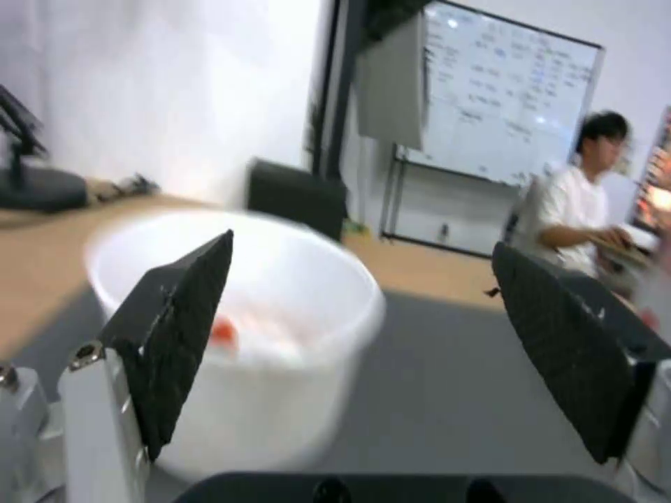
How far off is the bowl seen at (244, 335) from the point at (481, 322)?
0.39 m
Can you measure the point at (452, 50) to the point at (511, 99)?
0.61 m
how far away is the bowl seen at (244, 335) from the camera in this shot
0.38 m
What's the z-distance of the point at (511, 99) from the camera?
2.81 m
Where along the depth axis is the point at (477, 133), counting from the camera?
2.86 m
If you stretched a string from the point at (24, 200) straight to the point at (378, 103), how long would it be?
1.69 m
